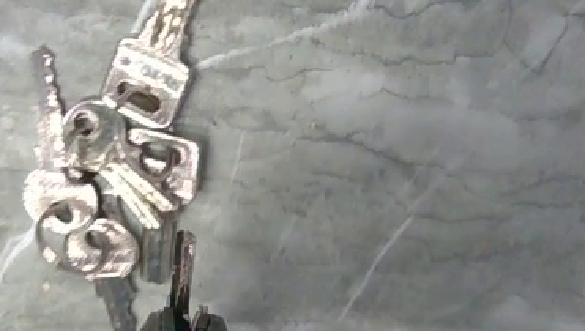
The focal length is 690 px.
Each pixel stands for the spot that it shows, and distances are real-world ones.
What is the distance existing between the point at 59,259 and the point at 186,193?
4.1cm

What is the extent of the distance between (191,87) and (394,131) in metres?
0.05

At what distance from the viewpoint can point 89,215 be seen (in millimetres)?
166

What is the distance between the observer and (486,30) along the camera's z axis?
0.15 metres

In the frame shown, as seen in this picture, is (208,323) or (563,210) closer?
(208,323)

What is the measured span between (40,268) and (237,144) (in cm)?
6.4

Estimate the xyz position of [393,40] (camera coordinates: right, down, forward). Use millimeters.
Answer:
(21, -26, 151)

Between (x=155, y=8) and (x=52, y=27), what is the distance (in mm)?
24

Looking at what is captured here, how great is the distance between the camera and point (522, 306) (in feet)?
0.56

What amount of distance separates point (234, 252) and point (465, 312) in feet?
0.19

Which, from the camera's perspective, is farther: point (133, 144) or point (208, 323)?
point (133, 144)

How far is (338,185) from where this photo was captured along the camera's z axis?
0.532ft

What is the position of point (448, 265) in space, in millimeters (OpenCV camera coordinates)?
(37, 24, 167)

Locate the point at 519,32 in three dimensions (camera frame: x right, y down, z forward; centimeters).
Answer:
(4.6, -2.7, 15.0)

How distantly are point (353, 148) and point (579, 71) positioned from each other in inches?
1.91

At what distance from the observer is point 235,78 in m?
0.15

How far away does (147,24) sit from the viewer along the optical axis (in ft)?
0.50

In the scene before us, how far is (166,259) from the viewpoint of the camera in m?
0.17

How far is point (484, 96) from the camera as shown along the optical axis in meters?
0.15

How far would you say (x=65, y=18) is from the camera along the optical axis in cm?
15.2
